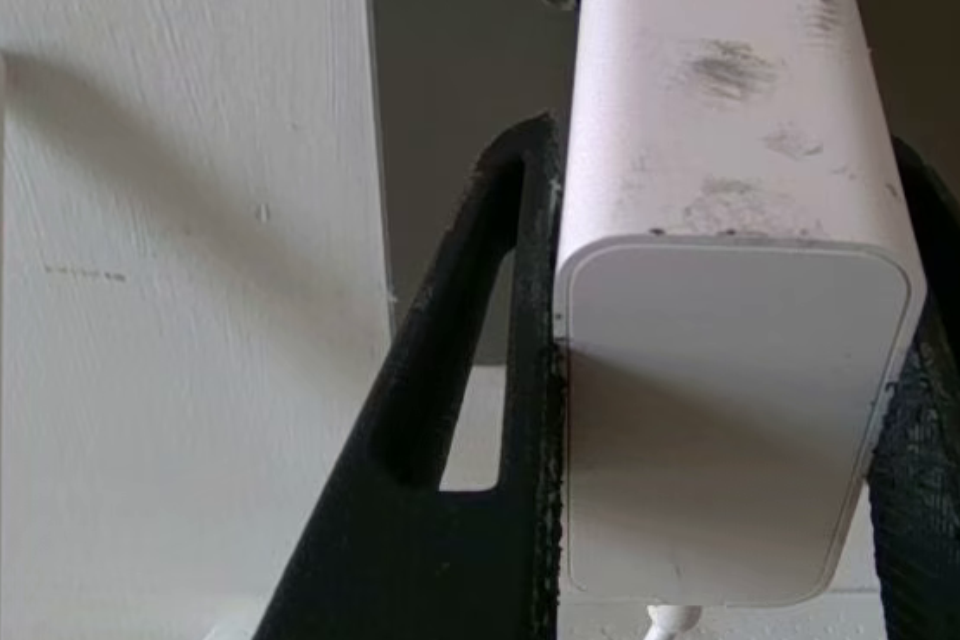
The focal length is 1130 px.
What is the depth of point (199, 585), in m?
0.22
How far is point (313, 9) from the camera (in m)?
0.16
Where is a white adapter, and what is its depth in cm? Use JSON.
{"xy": [736, 248], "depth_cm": 9.3}
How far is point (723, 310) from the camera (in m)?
0.10
